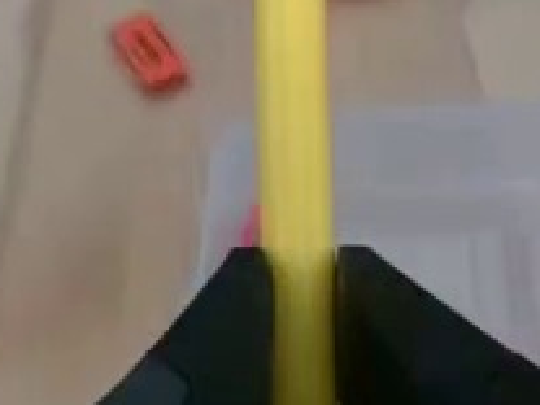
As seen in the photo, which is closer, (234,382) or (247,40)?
(234,382)

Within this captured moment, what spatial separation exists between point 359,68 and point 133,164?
0.104 meters

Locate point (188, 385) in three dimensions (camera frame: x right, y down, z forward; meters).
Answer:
(-0.007, 0.015, 0.069)

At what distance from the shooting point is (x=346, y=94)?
1.148 ft

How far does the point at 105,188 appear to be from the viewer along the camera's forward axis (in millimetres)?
328

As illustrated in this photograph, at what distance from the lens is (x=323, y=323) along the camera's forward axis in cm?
10.0

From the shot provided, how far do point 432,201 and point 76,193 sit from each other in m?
0.136

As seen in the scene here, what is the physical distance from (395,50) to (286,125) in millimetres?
271

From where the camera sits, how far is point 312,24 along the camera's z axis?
0.104 metres

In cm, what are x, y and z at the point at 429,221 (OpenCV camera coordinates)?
(5.7, 0.6, 31.0)

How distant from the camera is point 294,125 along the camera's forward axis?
0.335 ft

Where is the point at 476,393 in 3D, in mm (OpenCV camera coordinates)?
(16, 15, 69)

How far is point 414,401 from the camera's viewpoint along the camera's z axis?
7.2 centimetres

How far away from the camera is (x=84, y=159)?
33.7cm

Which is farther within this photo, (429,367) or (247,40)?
(247,40)

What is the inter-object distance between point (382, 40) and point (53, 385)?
199 millimetres

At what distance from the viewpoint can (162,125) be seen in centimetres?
34.5

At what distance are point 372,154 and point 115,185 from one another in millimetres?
100

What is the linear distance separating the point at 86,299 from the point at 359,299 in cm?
22.4

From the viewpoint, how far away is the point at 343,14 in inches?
14.89
